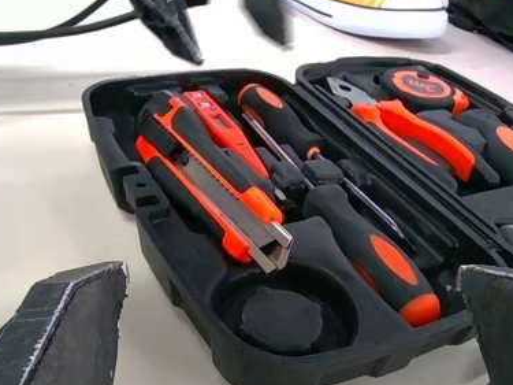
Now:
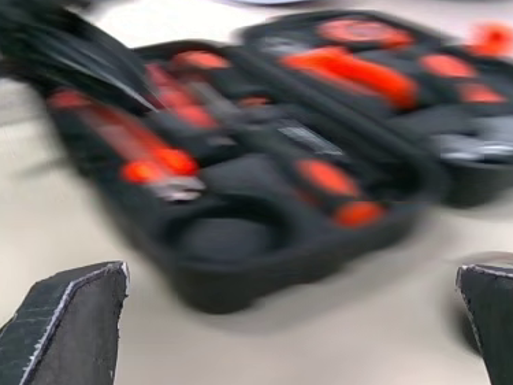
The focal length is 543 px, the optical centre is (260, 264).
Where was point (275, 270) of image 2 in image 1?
[329, 360]
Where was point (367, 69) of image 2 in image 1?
[429, 131]
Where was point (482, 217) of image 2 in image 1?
out of view
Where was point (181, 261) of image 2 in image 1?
[230, 335]
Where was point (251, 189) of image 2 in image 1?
[308, 260]
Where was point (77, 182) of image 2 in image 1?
[122, 214]
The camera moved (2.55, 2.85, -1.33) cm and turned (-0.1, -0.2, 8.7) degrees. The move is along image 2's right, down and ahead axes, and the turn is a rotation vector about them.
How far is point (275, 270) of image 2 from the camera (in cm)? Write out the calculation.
Match in image 1: (329, 360)
Lens distortion: small
Corrected for the turn = (329, 360) rotated by (0.1, 0.2, -8.7) degrees = (345, 347)
Shift in y = 347 - 270 = 77 px
Pixels from centre = 347 - 264 = 83 px
Depth = (focal length * move down - pixels from centre * move ahead) / shift = (543 * 2.85 - 83 * (-1.33)) / 77 = (1547.55 - (-110.39)) / 77 = 1657.94 / 77 = 21.5 cm
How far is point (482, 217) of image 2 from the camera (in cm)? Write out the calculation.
Match in image 1: out of view, so can't triangulate
Depth by eye ≈ 27.8 cm
